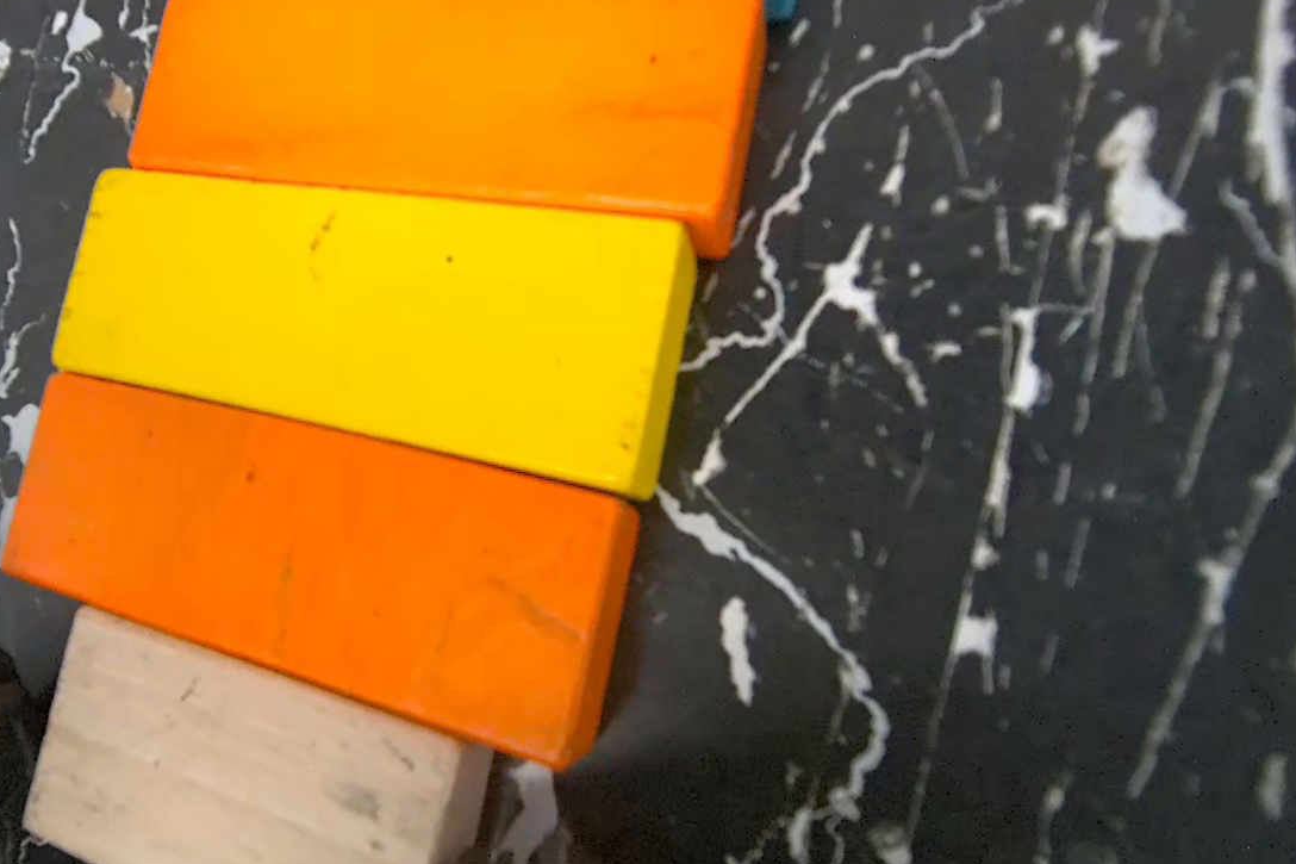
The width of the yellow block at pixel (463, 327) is 2.8 cm.
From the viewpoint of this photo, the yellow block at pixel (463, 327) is 9.3 cm away.
